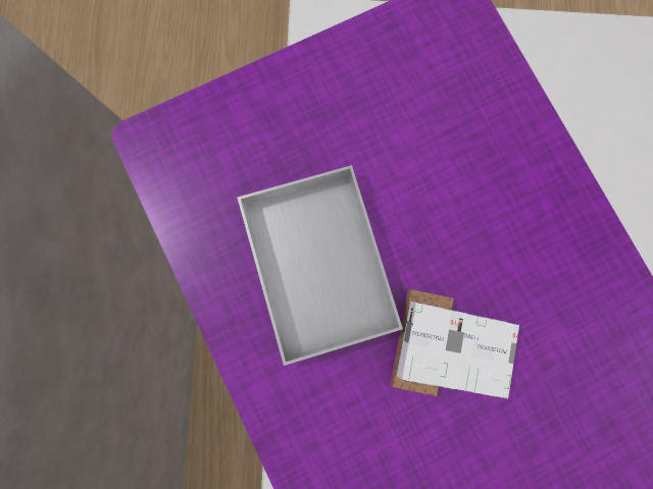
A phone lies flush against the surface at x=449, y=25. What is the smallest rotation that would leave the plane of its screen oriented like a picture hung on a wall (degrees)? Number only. 90
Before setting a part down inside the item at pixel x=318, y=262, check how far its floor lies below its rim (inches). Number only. 1.0
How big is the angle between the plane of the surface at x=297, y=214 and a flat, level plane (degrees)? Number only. 0
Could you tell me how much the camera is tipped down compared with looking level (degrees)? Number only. 83
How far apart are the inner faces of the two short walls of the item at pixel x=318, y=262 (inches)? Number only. 5.7
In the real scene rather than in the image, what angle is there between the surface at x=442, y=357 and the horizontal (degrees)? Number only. 11
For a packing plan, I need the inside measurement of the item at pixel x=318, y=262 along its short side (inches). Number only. 3.9
